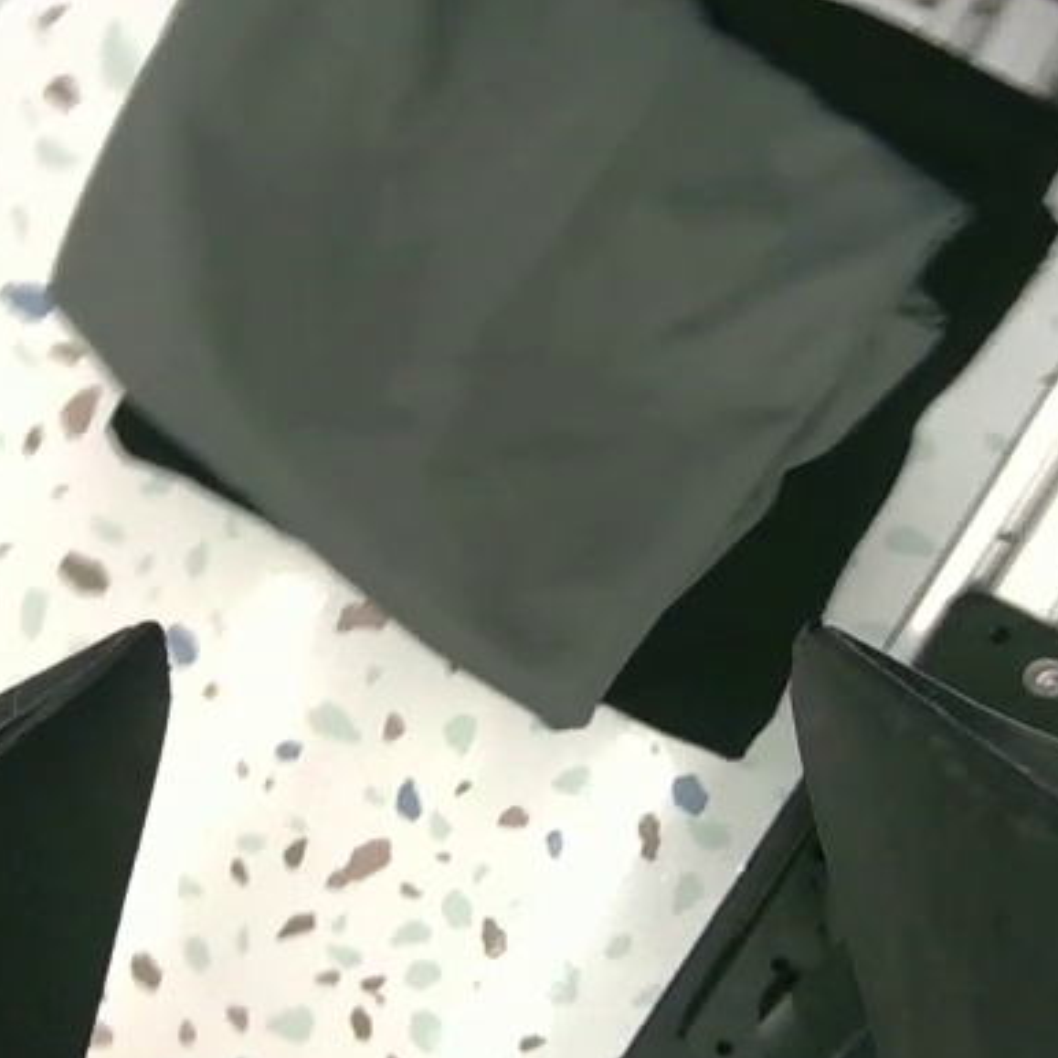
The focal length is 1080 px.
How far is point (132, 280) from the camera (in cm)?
32.7
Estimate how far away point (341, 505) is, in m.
0.33
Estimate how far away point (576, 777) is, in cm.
39.3
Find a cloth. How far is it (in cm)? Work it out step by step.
Pixel: (483, 264)
Endpoints: (178, 3), (777, 492)
Size in the image = sqrt((777 - 178)**2 + (492 - 3)**2) = 773 px
True size ~ 22.5 cm
Distance from the camera = focal length * true size / size in the image = 1080 * 22.5 / 773 = 31.4 cm
